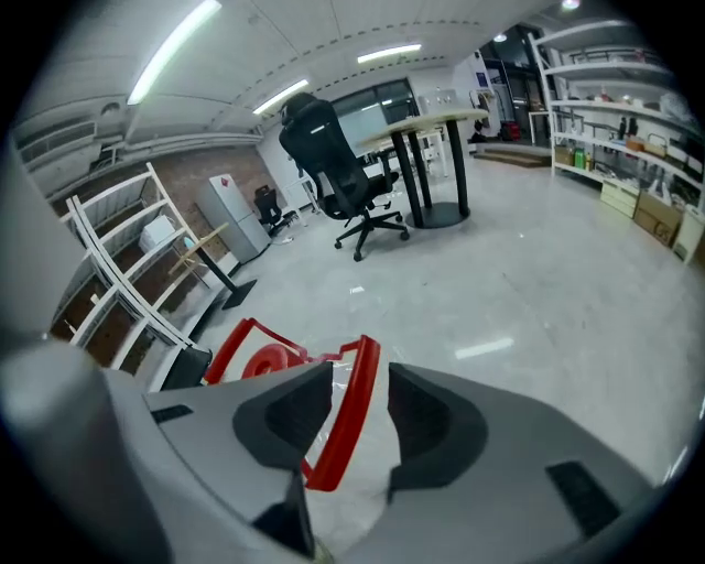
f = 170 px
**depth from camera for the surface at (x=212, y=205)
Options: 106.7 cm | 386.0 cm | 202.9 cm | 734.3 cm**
202.9 cm

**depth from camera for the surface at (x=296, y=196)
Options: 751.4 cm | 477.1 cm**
477.1 cm

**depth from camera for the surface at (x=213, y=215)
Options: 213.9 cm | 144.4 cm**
213.9 cm

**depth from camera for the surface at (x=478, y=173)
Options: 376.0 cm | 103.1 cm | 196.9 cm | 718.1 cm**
196.9 cm

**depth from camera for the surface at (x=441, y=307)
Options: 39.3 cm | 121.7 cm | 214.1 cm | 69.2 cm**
69.2 cm

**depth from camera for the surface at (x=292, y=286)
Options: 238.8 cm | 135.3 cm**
135.3 cm

